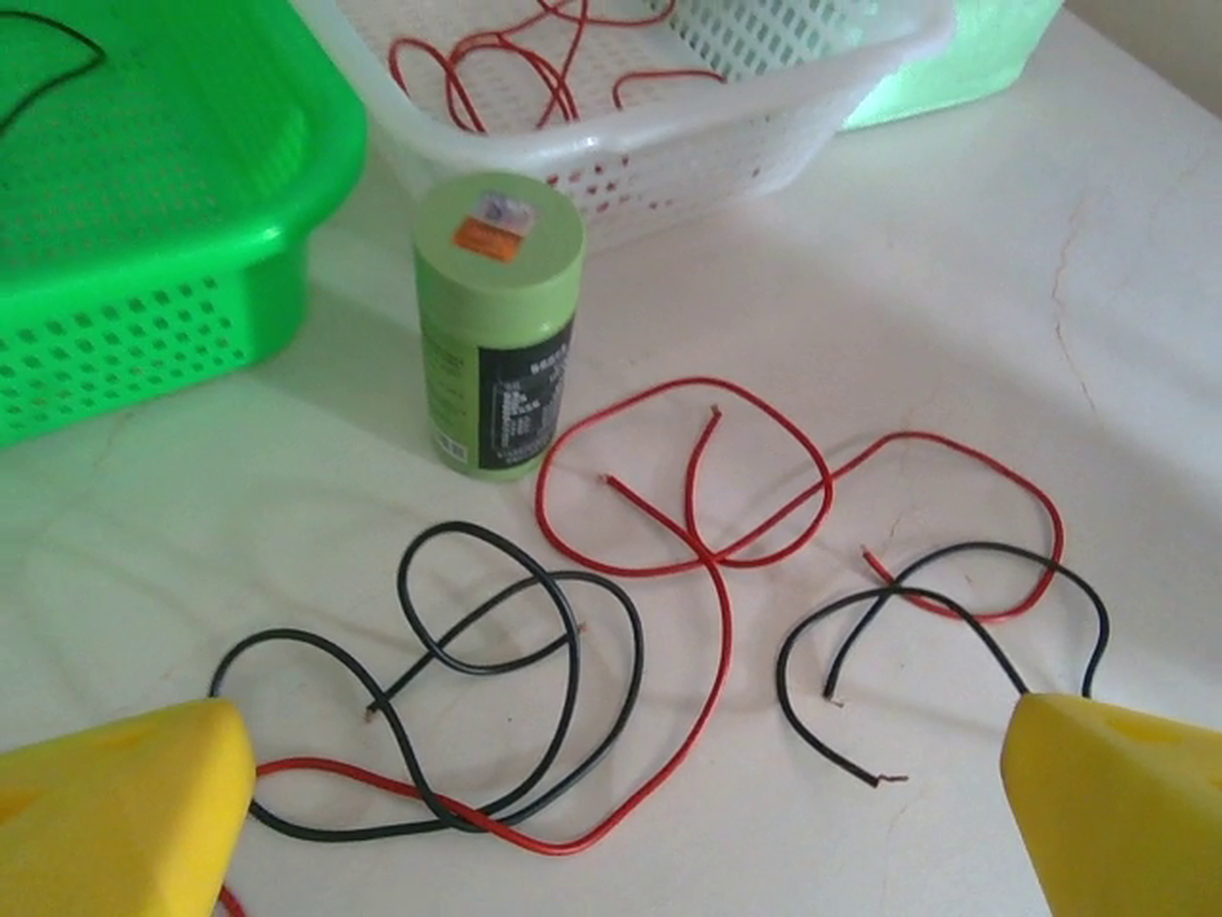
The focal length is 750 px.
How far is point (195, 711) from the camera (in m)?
0.086
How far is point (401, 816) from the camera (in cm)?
22.6
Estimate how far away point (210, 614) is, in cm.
24.8
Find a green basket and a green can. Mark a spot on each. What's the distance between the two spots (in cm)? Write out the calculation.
Green basket: pixel (172, 176), depth ≈ 34.0 cm
Green can: pixel (499, 237), depth ≈ 21.1 cm
Offset in the image plane ≈ 18.2 cm
Depth offset = 34.0 − 21.1 = 12.9 cm
Total distance = √(offset in the image plane² + depth offset²) = √(18.2² + 12.9²) = 22.3 cm
